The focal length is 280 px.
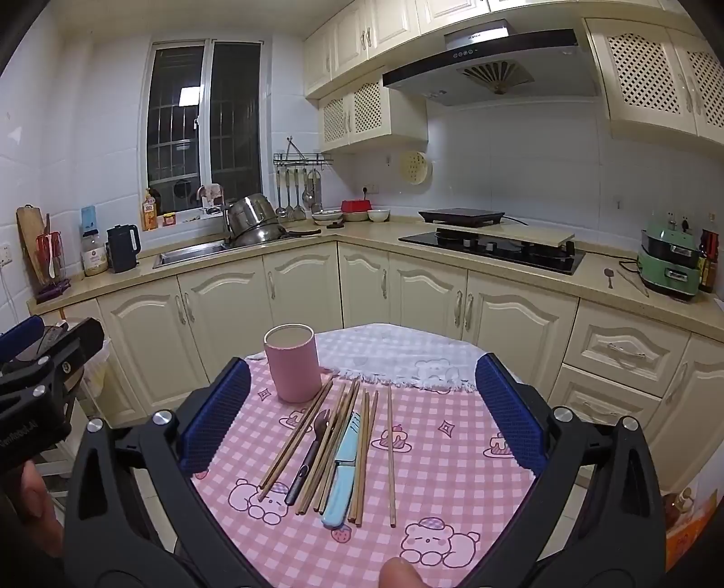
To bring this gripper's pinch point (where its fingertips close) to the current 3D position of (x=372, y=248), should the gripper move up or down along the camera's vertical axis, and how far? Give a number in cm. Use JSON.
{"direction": "up", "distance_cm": 17.7}

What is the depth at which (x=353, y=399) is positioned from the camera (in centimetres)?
42.3

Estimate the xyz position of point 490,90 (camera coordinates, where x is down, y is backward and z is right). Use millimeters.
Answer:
(-869, -982, 582)

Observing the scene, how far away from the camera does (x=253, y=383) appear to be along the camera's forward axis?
463 mm

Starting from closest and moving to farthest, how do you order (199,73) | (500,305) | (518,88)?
(500,305)
(518,88)
(199,73)

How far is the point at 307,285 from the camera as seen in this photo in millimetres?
1478

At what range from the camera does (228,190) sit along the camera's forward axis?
1.682 meters

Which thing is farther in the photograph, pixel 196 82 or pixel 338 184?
pixel 338 184

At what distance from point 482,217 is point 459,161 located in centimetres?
57.0

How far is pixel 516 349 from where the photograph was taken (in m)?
0.824

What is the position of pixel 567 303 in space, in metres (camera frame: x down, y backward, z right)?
(0.074, -0.654, 0.588)

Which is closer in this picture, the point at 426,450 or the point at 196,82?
the point at 426,450

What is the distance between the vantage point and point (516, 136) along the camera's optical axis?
1.123m

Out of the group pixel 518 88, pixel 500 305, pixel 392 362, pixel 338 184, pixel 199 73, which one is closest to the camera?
pixel 392 362

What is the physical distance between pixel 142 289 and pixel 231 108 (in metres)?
1.354

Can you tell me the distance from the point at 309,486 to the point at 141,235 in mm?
1740

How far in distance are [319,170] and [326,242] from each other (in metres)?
0.782

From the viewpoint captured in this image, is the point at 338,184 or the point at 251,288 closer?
the point at 251,288

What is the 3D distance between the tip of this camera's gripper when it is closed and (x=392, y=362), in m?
0.412

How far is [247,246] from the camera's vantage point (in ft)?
4.213

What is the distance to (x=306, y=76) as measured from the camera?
5.396 ft

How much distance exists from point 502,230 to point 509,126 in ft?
2.041

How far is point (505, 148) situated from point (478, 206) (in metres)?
0.363

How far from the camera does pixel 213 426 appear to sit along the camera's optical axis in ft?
0.245

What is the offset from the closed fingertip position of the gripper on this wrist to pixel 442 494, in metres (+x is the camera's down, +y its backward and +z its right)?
(0.214, -0.114, 0.089)

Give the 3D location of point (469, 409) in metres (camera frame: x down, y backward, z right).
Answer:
(0.203, -0.379, 0.162)

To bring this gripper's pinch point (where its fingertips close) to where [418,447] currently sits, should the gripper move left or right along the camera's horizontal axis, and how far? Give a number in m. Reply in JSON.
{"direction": "right", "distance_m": 0.071}
